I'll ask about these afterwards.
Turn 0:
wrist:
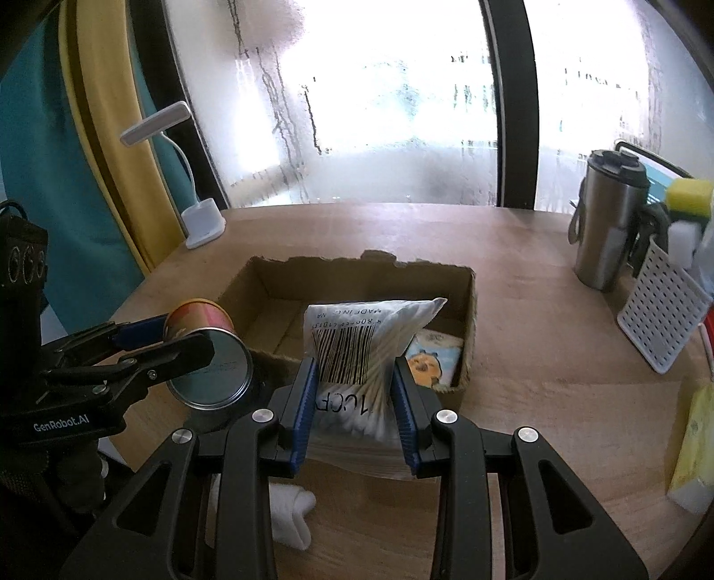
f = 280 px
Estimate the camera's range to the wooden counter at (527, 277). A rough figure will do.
12 inches

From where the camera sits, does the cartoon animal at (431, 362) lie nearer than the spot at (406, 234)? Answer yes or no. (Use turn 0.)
yes

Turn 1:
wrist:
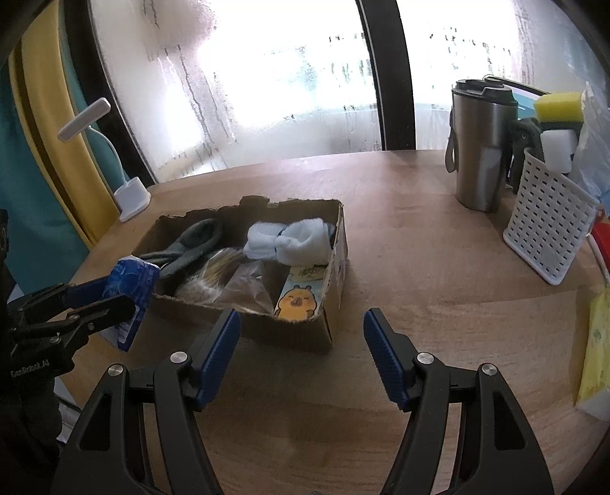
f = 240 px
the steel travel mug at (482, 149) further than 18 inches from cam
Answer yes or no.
no

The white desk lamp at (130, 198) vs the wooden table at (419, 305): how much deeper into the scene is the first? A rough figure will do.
12 inches

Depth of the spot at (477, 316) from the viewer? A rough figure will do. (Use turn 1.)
6 inches

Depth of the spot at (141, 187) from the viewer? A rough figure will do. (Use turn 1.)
20 inches

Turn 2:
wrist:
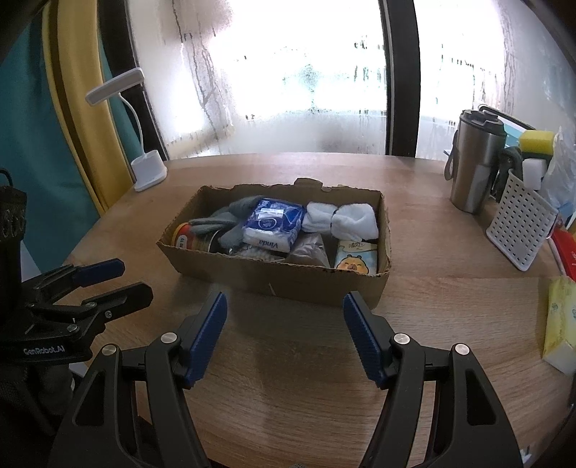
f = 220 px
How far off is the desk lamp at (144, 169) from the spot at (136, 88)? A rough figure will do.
13 inches

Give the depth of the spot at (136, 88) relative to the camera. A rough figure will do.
20 inches

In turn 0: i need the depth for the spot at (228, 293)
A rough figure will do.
12 inches

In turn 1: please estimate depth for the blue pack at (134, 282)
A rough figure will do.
6 inches

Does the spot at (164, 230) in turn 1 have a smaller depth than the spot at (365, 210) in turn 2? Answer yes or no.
no

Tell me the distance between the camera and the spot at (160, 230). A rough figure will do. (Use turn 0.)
21 inches

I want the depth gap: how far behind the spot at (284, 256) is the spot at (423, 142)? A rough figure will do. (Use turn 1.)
8 inches

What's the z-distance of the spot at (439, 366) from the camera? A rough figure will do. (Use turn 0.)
8 inches

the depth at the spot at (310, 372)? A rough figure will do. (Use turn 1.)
7 inches

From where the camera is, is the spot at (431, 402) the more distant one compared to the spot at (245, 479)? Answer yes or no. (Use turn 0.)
yes

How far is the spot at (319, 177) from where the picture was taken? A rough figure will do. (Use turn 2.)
17 inches

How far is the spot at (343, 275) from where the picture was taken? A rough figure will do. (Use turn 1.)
9 inches

